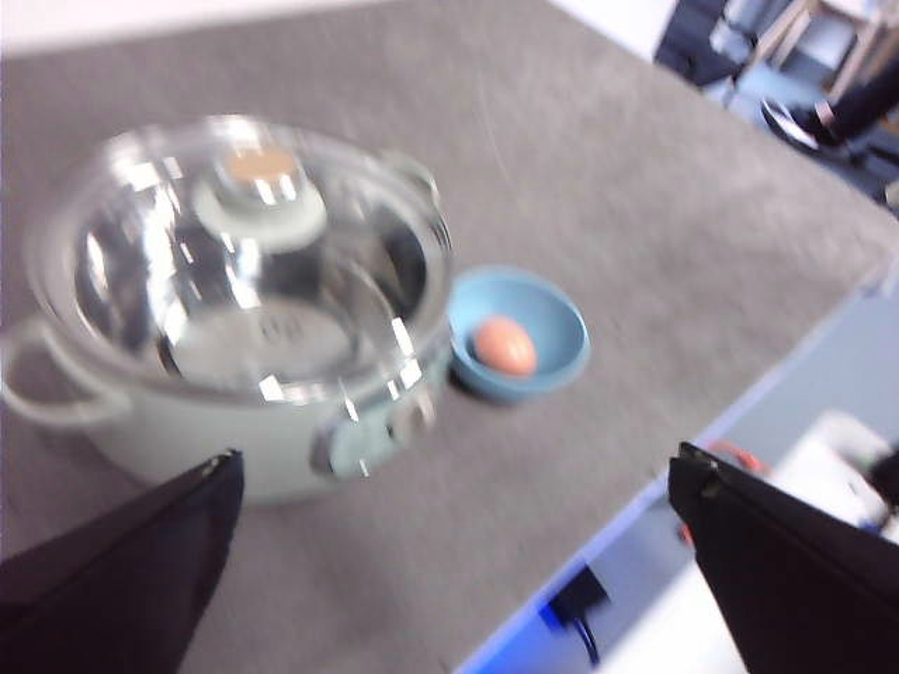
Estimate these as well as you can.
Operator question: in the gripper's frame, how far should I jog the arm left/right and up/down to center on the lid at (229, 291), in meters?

Left by 0.159 m; down by 0.053 m

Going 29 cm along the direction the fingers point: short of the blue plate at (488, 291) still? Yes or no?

Yes

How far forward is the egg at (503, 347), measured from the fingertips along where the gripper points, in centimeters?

Roughly 35.4 cm

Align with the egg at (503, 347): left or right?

Right

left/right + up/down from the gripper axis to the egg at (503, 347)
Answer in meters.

Right by 0.034 m; down by 0.112 m

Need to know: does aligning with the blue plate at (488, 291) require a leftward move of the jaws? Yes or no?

No

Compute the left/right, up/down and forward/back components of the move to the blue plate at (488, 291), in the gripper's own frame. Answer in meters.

Right by 0.024 m; down by 0.082 m; forward by 0.409 m

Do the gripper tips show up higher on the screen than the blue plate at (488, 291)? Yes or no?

No

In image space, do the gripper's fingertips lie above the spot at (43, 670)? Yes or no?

Yes

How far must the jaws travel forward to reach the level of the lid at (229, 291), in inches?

Roughly 12.2 in

